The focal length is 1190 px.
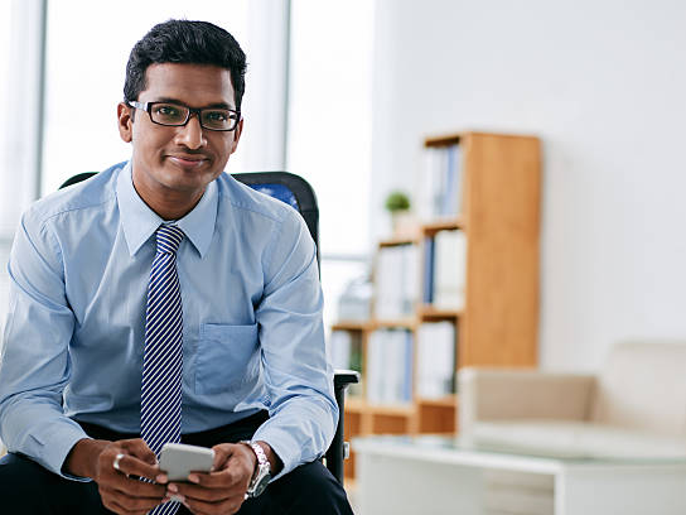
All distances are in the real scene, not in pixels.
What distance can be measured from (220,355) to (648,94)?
3.25 meters

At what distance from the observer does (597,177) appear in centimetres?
490

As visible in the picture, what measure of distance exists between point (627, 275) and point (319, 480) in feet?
10.7

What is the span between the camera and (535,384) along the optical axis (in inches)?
177

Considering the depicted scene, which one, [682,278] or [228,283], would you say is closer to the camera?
[228,283]

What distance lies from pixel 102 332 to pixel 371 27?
14.9 feet

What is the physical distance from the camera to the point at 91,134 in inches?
218

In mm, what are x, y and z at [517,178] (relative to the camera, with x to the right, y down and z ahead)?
(745, -336, 5062)

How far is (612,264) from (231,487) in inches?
136

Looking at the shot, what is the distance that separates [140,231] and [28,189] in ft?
12.4

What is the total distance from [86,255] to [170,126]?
0.24 m

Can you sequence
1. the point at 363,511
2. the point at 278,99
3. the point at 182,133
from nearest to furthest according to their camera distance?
1. the point at 182,133
2. the point at 363,511
3. the point at 278,99

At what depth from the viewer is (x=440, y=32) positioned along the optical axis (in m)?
5.78

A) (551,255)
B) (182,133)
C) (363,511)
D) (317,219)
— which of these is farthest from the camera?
(551,255)

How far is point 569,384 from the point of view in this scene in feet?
14.9

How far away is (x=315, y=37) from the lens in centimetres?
609

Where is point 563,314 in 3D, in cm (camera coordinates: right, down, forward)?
(93, 24, 503)

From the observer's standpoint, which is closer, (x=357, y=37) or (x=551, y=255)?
(x=551, y=255)

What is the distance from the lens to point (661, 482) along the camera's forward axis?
11.1 ft

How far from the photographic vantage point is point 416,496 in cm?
397

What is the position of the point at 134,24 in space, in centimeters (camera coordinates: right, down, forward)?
(-98, -110, 560)

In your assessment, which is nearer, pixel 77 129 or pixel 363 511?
pixel 363 511

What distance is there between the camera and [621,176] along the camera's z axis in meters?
4.79
